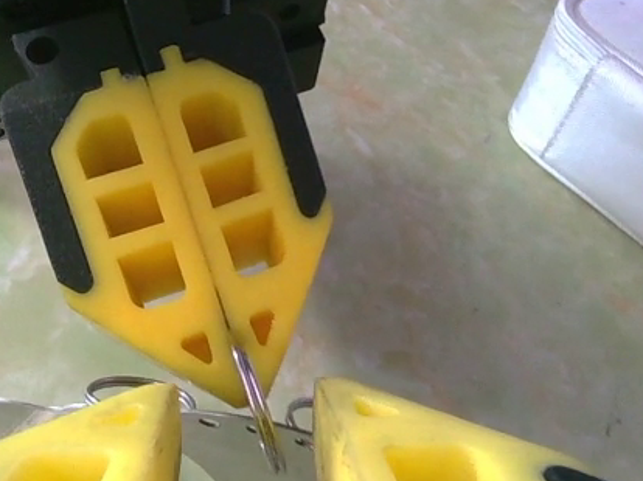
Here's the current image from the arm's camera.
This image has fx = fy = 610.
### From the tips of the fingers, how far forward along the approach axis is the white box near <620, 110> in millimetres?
244 mm

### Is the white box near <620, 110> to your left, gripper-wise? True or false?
false

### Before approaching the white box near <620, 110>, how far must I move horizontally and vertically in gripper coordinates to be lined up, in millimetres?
209 mm right, then 35 mm down

